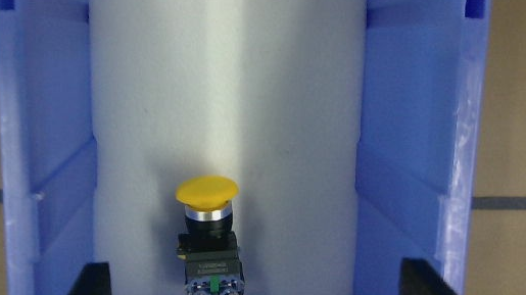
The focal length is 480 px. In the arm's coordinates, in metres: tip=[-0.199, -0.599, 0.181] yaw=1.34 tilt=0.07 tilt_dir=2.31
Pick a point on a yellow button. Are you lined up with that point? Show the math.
Yellow button: pixel (207, 192)
Spot straight below the gripper: (228, 181)
Offset right in the image ≈ -0.013 m
Offset up in the image ≈ -0.005 m
Image right, in the arm's axes = (cos(yaw), sin(yaw)) = (cos(1.34), sin(1.34)) = (0.229, 0.973)
Image up, in the arm's axes = (-sin(yaw), cos(yaw)) = (-0.973, 0.229)
Move = offset right × image right + offset up × image up = -0.013 × (0.229, 0.973) + (-0.005) × (-0.973, 0.229) = (0.002, -0.014) m
Target = tip + move = (-0.199, -0.599) + (0.002, -0.014) = (-0.197, -0.613) m
Distance to move = √(0.002² + (-0.014)²) = 0.014 m
Lined up (within 0.02 m)? 0.014 < 0.02, so yes
